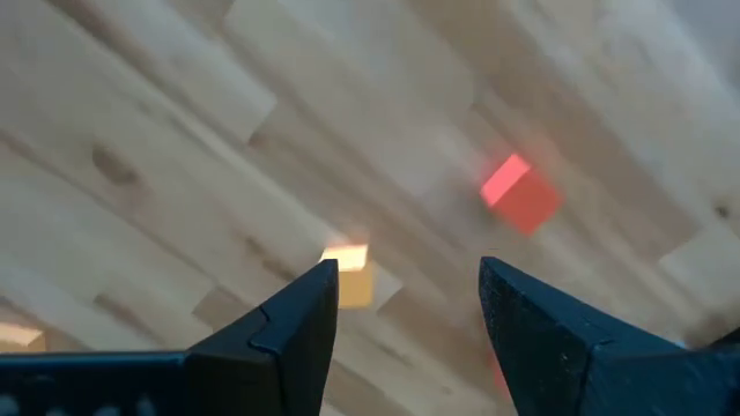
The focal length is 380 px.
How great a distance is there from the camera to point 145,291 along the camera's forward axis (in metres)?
0.284

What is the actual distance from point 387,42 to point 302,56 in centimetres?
5.0

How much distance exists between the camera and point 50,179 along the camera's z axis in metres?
0.252

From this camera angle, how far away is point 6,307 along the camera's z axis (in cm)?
29.5

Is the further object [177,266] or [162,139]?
[177,266]

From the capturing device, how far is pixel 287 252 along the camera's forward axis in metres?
0.266

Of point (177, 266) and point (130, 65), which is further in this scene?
point (177, 266)

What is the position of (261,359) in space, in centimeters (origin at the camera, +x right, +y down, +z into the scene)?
(-1.7, 2.2, 5.5)

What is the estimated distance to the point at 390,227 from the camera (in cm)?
25.5

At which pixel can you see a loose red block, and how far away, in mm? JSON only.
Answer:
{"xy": [522, 193], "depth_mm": 209}

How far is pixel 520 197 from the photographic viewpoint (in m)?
0.209

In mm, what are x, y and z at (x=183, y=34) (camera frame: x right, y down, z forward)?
(-111, -101, 214)

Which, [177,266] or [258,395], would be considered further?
[177,266]

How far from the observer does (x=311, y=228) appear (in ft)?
0.846

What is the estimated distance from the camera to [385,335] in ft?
0.951

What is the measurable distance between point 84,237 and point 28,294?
0.079 metres

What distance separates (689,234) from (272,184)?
0.916 ft

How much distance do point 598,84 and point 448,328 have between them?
19.2 centimetres
